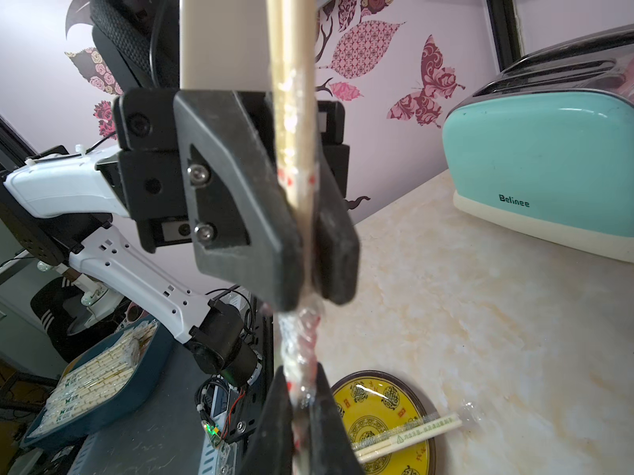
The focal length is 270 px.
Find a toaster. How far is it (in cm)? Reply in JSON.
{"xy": [568, 142], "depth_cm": 28.3}
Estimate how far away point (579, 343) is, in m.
0.279
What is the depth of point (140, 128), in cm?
10.4
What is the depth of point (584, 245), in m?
0.324
